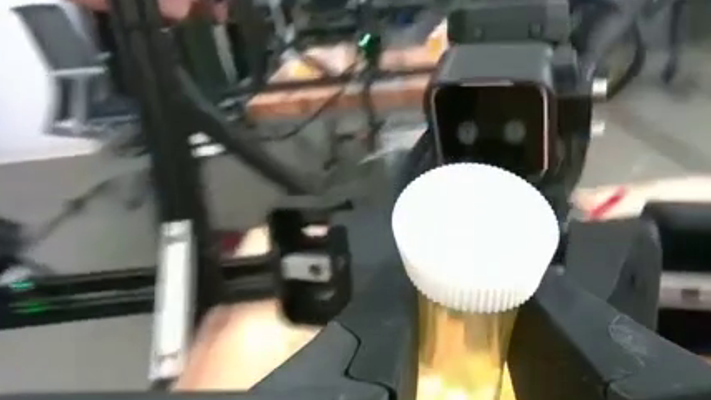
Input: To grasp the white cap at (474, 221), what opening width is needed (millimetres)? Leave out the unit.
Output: 24
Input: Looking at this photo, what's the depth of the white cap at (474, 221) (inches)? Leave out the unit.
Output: 3.2
